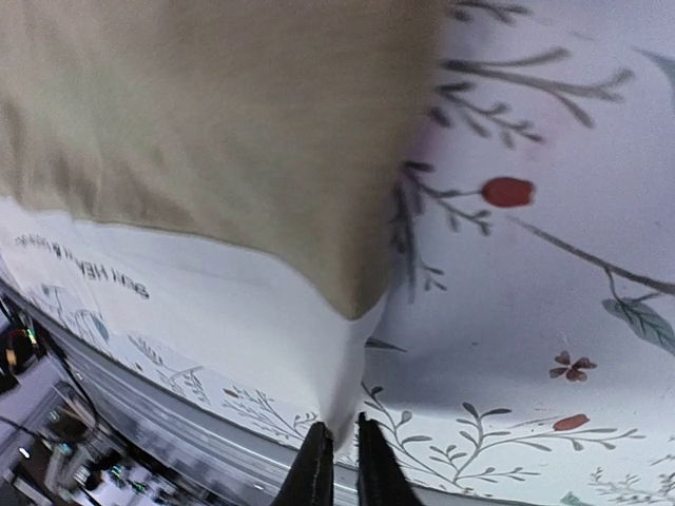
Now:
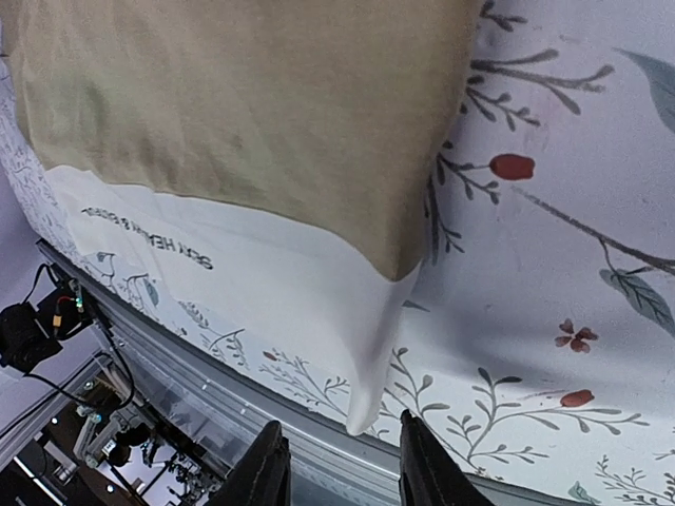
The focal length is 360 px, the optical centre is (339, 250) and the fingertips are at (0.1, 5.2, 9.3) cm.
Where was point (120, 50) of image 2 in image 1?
[34, 58]
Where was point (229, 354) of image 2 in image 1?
[188, 390]
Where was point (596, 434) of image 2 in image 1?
[590, 451]
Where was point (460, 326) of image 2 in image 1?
[442, 364]
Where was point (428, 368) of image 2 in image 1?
[407, 405]
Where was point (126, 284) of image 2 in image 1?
[73, 317]
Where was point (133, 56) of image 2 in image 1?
[46, 64]
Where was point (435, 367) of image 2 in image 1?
[414, 403]
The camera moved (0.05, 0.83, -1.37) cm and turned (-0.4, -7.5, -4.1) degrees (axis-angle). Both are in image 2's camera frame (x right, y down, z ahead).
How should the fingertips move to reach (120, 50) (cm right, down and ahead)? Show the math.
Match in image 1: (34, 58)
Lens distortion: too large to triangulate
Depth ≈ 9.2 cm
Right of the camera ≈ -7.3 cm
Down from the camera ≈ -6.7 cm
From the fingertips = (right, down, depth) - fingertips = (-7.3, -6.7, 9.2) - (0.1, 5.2, 9.3) = (-7.4, -11.9, -0.1) cm
Would closing now pinch that exact spot? no
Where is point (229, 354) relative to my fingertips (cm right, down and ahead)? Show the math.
Match in image 1: (188, 390)
Lens distortion: too large to triangulate
Depth ≈ 19.2 cm
Right of the camera ≈ -6.2 cm
Down from the camera ≈ 5.9 cm
From the fingertips = (right, down, depth) - fingertips = (-6.2, 5.9, 19.2) - (0.1, 5.2, 9.3) = (-6.3, 0.7, 9.9) cm
Would closing now pinch that exact spot? no
